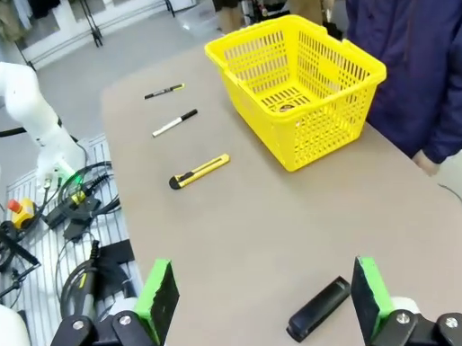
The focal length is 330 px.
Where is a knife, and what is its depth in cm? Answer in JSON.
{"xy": [199, 171], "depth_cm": 70.7}
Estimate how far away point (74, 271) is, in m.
0.718
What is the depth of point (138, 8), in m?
3.833
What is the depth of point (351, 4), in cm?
77.7
